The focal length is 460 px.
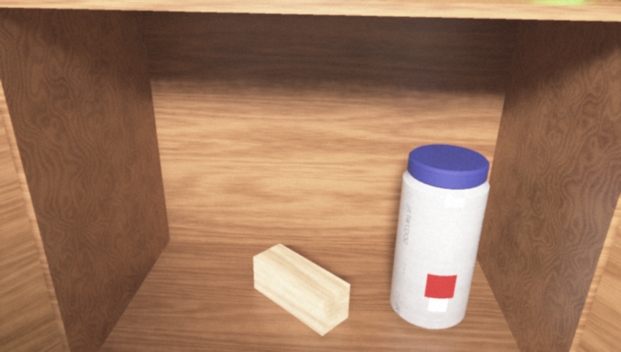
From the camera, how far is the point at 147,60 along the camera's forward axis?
0.439 m

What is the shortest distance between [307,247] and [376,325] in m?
0.136

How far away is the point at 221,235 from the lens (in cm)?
51.4

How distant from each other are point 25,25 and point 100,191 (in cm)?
13.6

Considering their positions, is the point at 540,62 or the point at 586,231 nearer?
the point at 586,231

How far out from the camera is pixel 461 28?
1.347 ft

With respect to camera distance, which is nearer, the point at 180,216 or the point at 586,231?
the point at 586,231

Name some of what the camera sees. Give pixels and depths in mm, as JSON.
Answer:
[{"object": "block", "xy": [302, 288], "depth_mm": 389}, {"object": "jar", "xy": [438, 234], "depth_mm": 353}]

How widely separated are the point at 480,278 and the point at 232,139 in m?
0.286

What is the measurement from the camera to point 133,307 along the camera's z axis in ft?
1.364

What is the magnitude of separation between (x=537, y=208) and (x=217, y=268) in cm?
30.2

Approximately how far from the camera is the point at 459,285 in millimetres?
375

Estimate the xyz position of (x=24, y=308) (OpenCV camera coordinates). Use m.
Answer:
(-0.182, 0.084, 0.294)

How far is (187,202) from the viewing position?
1.641 ft

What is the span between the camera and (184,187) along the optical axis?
493mm

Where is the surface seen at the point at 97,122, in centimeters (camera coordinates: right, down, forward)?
(-16.2, -4.1, 35.2)

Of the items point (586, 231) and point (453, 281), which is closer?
point (586, 231)

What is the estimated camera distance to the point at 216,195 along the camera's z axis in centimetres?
49.4
